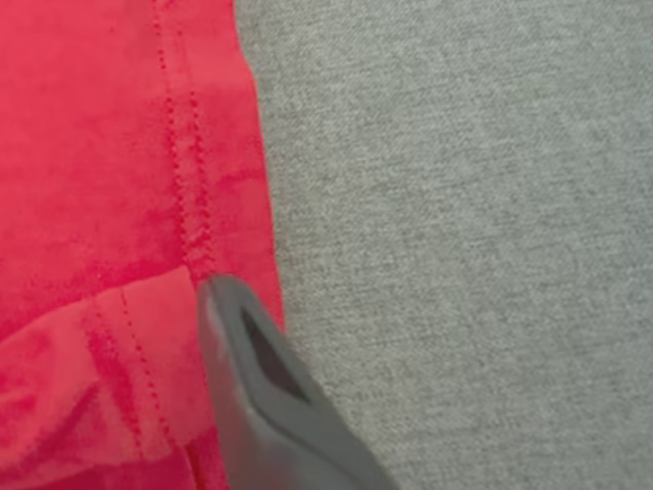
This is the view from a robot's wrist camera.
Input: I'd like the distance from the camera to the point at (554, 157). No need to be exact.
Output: About 17 centimeters.
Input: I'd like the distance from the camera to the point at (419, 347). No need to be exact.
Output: About 15 centimeters.
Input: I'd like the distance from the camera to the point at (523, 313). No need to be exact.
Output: About 16 centimeters.
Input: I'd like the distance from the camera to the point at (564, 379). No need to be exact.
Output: About 15 centimeters.
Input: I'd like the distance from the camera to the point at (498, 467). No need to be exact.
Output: About 15 centimeters.
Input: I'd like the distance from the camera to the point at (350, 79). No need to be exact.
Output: About 18 centimeters.
